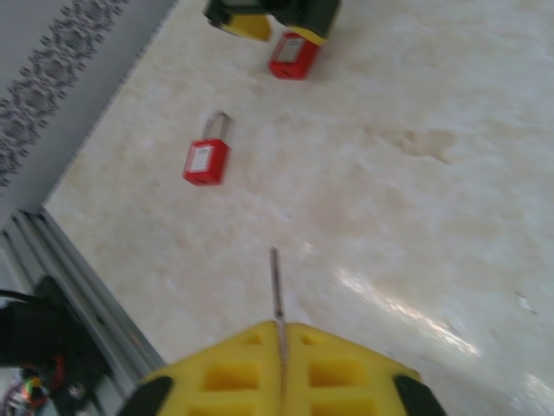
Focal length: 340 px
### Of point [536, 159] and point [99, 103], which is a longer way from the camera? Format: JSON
{"value": "point [99, 103]"}

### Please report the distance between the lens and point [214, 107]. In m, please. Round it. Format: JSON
{"value_m": 0.42}

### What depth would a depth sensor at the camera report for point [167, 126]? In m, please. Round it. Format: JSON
{"value_m": 0.45}

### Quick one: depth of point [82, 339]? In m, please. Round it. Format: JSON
{"value_m": 0.38}

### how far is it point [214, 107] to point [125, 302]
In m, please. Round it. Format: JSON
{"value_m": 0.25}

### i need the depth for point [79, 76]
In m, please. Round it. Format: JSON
{"value_m": 0.59}

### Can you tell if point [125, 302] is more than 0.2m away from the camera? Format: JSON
{"value": true}

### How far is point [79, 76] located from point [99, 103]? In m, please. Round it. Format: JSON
{"value_m": 0.05}

